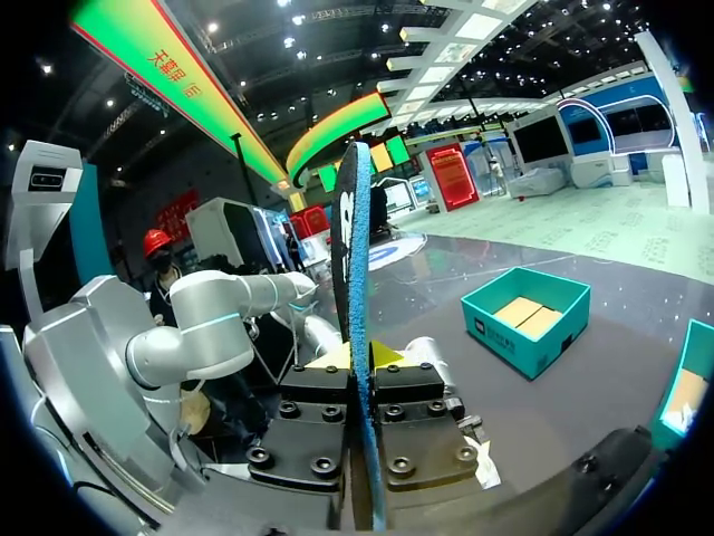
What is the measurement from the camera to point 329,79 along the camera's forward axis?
622.4 centimetres

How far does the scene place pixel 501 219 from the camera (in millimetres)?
4906

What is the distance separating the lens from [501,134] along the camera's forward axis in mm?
8015

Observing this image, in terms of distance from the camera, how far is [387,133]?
8.993 metres

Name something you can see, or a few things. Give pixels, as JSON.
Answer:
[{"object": "insole", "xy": [355, 280]}]

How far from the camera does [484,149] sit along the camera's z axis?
761.1 centimetres

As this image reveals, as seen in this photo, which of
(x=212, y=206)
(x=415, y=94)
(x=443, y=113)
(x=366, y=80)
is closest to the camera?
(x=212, y=206)

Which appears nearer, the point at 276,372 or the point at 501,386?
the point at 501,386

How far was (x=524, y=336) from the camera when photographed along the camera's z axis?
0.453 metres

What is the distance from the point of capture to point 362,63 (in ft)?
18.920

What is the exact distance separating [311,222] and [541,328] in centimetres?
811.5

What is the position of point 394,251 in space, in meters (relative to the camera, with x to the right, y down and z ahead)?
(0.828, -0.146, 6.026)

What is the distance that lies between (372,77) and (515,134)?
223.52 inches

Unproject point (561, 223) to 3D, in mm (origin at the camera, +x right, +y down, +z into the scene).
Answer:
(3537, -593, 3048)

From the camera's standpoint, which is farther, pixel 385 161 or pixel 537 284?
pixel 385 161

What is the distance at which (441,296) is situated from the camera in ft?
9.373

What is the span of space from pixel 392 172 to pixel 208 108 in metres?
7.131

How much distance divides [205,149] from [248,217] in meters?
3.800
